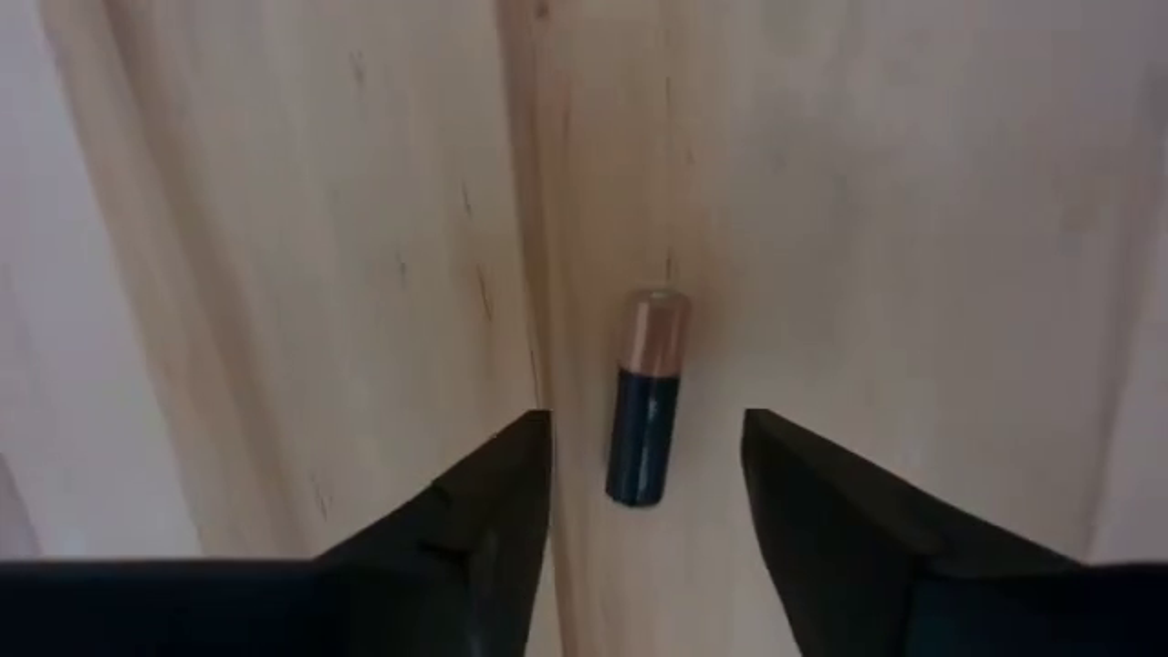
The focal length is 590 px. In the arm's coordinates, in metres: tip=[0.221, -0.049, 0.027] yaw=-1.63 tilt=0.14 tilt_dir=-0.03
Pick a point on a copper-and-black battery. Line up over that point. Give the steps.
Copper-and-black battery: at (643, 396)
Going straight down, the gripper lands at: (634, 401)
Error right in the image: about 0.002 m
Error up in the image: about 0.001 m
Image right, in the arm's axes = (cos(yaw), sin(yaw)) = (cos(-1.63), sin(-1.63)) = (-0.059, -0.998)
Image up, in the arm's axes = (-sin(yaw), cos(yaw)) = (0.998, -0.059)
Move = error right * image right + error up * image up = 0.002 * (-0.059, -0.998) + 0.001 * (0.998, -0.059) = (0.001, -0.002) m
New position = tip + move = (0.221, -0.049) + (0.001, -0.002) = (0.222, -0.051) m
Length of the move = sqrt(0.001^2 + (-0.002)^2) = 0.002 m
Lined up already (within 0.02 m)? 0.002 < 0.02, so yes
